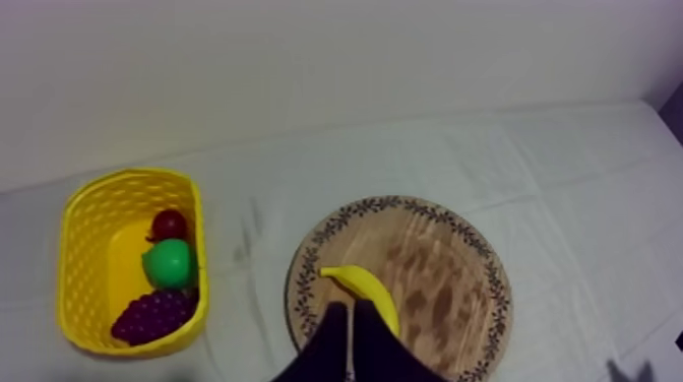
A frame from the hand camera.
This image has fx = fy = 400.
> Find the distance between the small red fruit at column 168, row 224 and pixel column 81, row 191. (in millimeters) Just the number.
132
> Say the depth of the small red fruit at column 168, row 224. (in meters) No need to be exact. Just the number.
0.51
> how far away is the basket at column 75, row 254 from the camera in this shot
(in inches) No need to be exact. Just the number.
17
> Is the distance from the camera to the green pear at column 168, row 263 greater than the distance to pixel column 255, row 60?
No.
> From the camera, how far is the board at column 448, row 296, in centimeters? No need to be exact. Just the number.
52
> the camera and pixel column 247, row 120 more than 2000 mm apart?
No.
